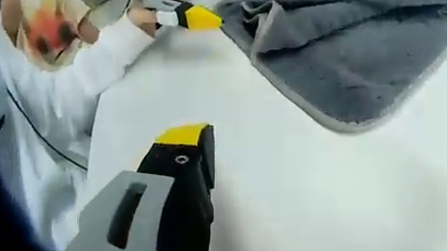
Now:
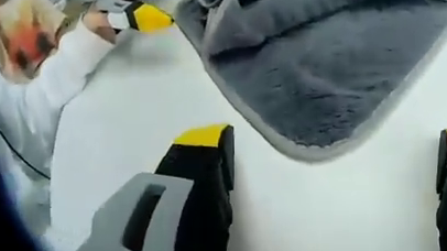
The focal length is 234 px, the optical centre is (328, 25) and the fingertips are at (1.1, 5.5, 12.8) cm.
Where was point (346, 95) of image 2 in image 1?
[374, 87]
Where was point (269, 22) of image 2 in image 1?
[310, 28]
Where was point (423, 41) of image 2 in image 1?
[435, 48]
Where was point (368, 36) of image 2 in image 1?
[390, 43]
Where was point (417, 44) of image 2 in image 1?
[431, 50]
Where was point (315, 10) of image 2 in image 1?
[348, 19]
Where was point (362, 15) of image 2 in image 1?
[385, 25]
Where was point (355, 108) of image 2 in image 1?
[381, 96]
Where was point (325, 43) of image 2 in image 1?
[356, 47]
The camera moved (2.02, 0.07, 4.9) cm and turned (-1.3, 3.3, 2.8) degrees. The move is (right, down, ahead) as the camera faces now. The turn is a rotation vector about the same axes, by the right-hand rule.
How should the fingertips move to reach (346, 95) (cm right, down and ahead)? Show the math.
Same point in image 1: (374, 87)
Lens distortion: too large to triangulate
Depth by eye ≈ 15.3 cm
Right of the camera ≈ 1.2 cm
Down from the camera ≈ 4.8 cm
Offset = (right, down, depth) - fingertips = (1.2, 4.8, 15.3) - (1.1, 5.5, 12.8) = (0.1, -0.7, 2.5) cm
Between the fingers? no
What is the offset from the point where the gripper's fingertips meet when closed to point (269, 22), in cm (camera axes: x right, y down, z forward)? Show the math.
Same point in image 1: (310, 28)
Lens distortion: too large to triangulate
Depth by eye ≈ 22.0 cm
Right of the camera ≈ -5.7 cm
Down from the camera ≈ -0.2 cm
Offset = (right, down, depth) - fingertips = (-5.7, -0.2, 22.0) - (1.1, 5.5, 12.8) = (-6.8, -5.7, 9.2) cm
Between the fingers? no
